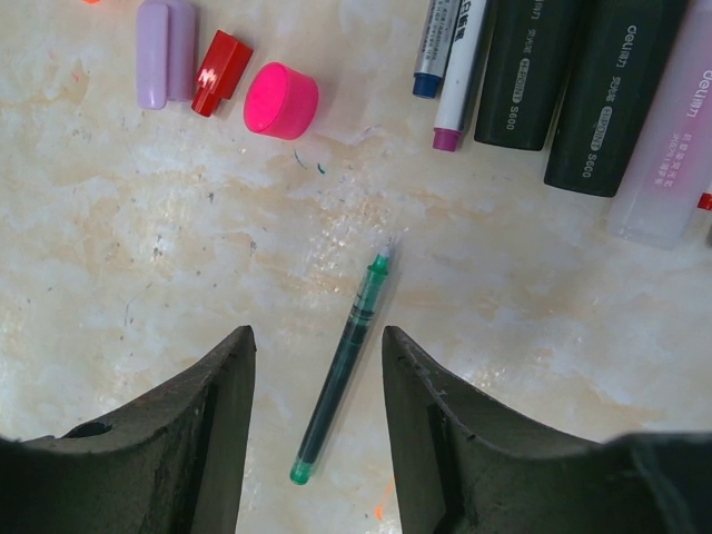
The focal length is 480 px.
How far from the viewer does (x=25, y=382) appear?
0.268 meters

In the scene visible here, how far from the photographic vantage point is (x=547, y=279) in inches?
7.39

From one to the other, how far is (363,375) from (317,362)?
0.071 ft

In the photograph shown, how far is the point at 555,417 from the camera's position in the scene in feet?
0.645

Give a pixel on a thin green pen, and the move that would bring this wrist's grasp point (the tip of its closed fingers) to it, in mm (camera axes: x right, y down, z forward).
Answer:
(342, 367), offset (5, 22, 60)

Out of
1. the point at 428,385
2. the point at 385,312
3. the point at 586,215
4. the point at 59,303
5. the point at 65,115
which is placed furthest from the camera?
the point at 59,303

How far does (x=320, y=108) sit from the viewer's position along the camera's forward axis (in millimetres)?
197

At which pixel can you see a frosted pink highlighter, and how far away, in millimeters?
[689,122], 156 millimeters

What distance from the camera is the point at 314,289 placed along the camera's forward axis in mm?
212

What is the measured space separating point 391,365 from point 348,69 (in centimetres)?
12.3

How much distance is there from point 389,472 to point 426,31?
185mm

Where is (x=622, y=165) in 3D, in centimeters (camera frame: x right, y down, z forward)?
(8.9, -3.4, 16.5)

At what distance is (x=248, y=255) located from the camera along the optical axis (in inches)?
8.55

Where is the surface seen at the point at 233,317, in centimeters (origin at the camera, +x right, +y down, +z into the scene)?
(-5.8, 2.4, 22.5)

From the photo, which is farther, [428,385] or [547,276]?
[547,276]

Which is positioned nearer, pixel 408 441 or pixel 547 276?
pixel 408 441

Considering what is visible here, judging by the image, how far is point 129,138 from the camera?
0.222 metres

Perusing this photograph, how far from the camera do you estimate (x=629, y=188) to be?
16.6 centimetres
